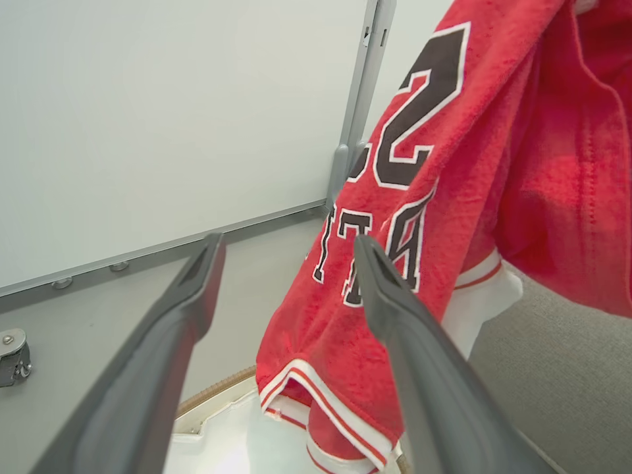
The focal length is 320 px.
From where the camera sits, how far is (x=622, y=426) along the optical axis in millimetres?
355

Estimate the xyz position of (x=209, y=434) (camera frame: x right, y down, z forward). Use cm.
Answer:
(-13.3, 24.8, 38.8)

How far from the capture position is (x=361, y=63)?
71.0 cm

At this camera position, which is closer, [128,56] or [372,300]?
[372,300]

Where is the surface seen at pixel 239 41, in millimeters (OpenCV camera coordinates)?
(-128, -334, 516)

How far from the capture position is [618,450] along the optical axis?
1.190ft

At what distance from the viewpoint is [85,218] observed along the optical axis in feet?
1.70

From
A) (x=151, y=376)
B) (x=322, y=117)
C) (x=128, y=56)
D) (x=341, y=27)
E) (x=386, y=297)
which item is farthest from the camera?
(x=322, y=117)

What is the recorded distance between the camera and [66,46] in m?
0.37

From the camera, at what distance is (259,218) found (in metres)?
0.79

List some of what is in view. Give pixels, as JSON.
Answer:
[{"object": "jersey", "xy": [424, 197]}]

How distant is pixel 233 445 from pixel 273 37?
25.56 inches

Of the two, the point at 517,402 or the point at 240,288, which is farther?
the point at 240,288

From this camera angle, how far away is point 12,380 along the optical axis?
0.42 metres

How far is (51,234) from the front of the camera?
497 mm

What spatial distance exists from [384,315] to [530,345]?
414mm

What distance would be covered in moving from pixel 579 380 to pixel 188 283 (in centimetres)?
46.4

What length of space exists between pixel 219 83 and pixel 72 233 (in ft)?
1.24
